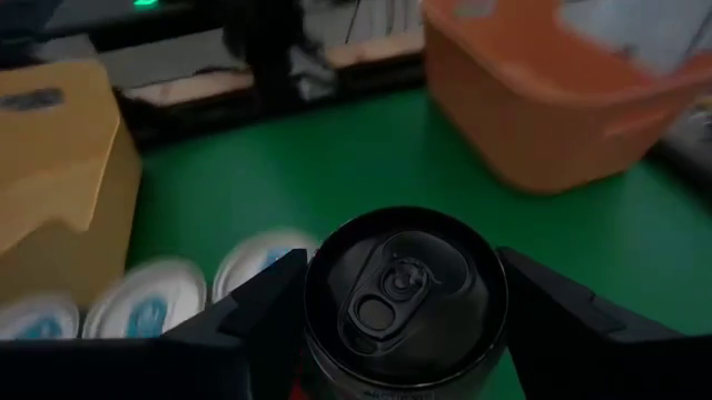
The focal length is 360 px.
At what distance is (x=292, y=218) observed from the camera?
1.194 ft

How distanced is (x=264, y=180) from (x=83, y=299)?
0.644ft

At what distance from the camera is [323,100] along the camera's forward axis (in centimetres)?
49.1

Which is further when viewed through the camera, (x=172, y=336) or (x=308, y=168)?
(x=308, y=168)

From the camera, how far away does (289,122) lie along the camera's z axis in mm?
479

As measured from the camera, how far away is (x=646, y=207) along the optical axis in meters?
0.334

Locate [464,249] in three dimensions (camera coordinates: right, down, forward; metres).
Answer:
(0.029, 0.013, 0.100)

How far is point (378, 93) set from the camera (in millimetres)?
510

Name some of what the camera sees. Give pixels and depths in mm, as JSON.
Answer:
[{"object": "dark can", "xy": [405, 295], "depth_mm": 93}]

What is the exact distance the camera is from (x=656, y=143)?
0.376 meters

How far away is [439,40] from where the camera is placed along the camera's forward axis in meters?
0.387

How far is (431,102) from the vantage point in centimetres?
48.3

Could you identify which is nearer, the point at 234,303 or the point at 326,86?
the point at 234,303

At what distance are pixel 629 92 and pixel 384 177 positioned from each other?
0.727 ft

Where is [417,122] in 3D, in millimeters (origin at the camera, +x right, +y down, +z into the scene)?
(74, -100, 455)

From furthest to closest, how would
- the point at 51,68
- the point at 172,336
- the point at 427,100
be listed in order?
1. the point at 427,100
2. the point at 51,68
3. the point at 172,336

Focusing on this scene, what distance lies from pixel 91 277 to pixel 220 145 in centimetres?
22.9

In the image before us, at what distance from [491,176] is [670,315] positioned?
18.4 centimetres
